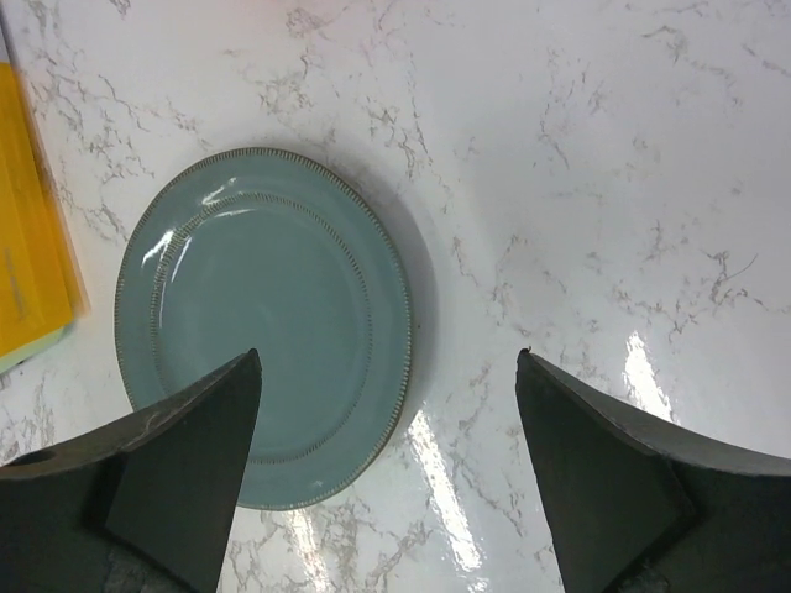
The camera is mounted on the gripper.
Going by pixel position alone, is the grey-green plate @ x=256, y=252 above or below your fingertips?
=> Above.
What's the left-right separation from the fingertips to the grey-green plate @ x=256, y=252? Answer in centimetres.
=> Left: 8.4 centimetres.
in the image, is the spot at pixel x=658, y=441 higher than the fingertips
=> No.
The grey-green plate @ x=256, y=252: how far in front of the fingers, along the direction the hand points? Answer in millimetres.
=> About 141 millimetres.
